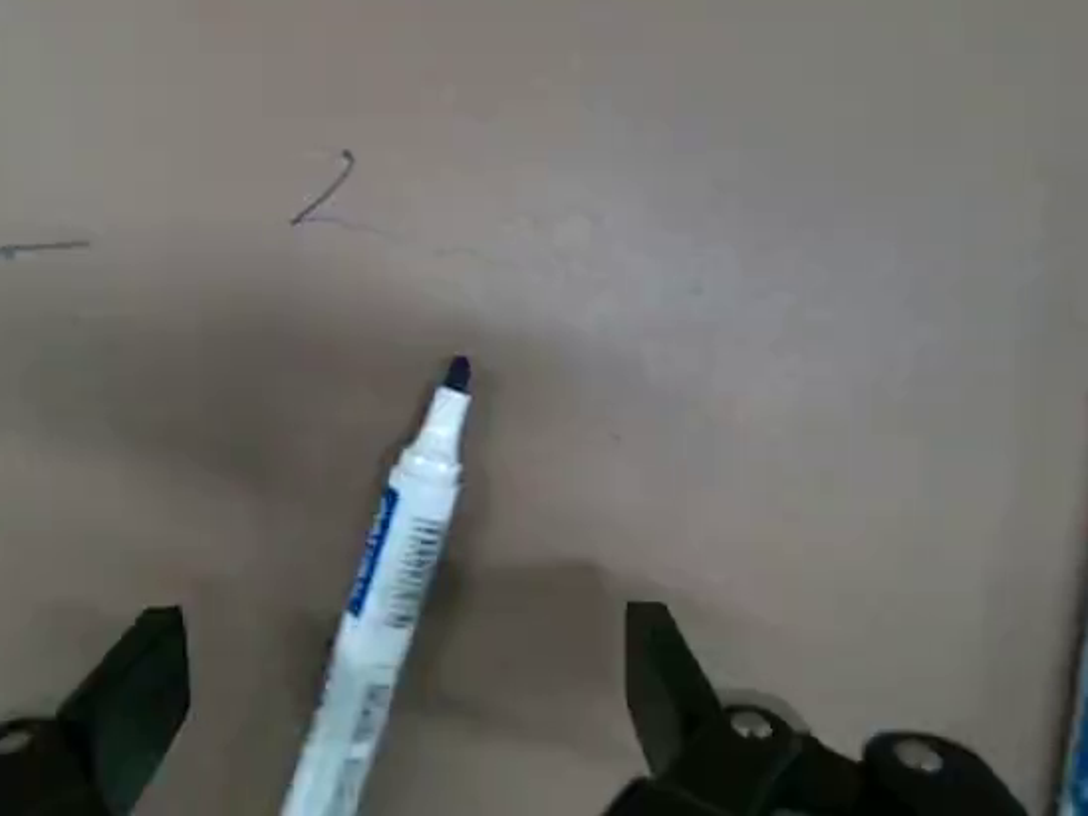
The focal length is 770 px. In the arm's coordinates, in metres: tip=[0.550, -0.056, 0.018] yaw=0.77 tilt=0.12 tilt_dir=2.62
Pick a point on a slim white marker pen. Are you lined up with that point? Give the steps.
Slim white marker pen: at (384, 626)
Going straight down, the gripper lands at: (415, 601)
Gap right in the picture ≈ -0.007 m
Gap up in the picture ≈ -0.006 m
Picture right, in the arm's axes = (cos(yaw), sin(yaw)) = (cos(0.77), sin(0.77)) = (0.718, 0.696)
Picture up, in the arm's axes = (-sin(yaw), cos(yaw)) = (-0.696, 0.718)
Move = gap right × picture right + gap up × picture up = -0.007 × (0.718, 0.696) + (-0.006) × (-0.696, 0.718) = (-0.001, -0.009) m
New position = tip + move = (0.550, -0.056) + (-0.001, -0.009) = (0.549, -0.065) m
Length of the move = √((-0.001)² + (-0.009)²) = 0.009 m
Lined up (within 0.02 m)? 0.009 < 0.02, so yes
